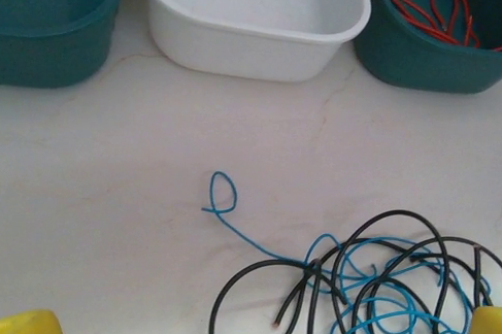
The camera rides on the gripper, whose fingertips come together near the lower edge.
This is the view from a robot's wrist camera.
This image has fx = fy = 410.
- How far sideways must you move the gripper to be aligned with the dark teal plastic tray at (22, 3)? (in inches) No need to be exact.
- left by 7 in
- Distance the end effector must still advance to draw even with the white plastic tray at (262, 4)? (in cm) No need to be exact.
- approx. 31 cm
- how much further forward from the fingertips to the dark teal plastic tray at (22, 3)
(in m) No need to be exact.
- approx. 0.24 m
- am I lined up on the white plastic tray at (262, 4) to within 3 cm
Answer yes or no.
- no
